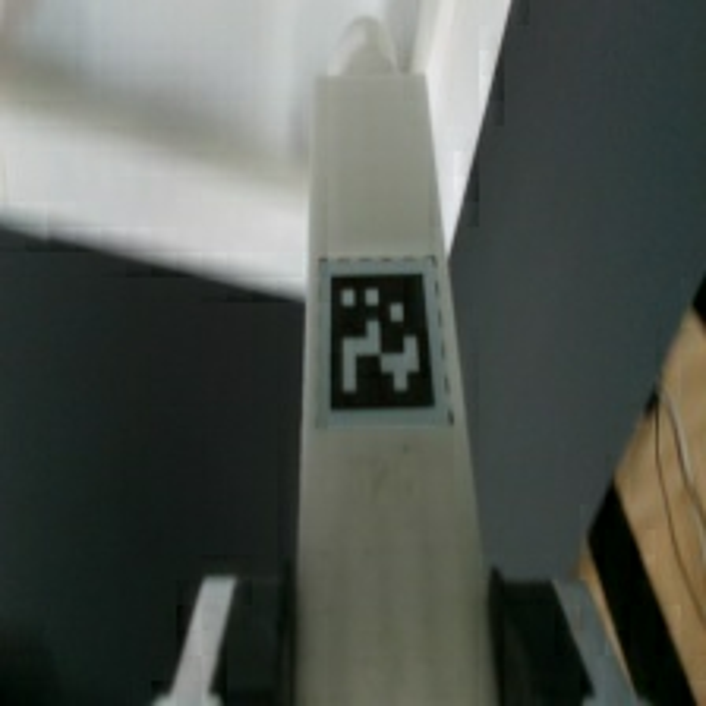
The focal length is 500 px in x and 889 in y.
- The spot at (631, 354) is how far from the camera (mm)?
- About 304 mm.
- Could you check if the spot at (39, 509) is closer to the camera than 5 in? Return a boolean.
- False
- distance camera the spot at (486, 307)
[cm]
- About 28.2 cm.
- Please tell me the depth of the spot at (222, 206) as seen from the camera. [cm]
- About 21.2 cm.
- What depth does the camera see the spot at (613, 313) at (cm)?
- About 29.1 cm.
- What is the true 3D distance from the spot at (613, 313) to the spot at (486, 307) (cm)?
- About 7.6 cm.
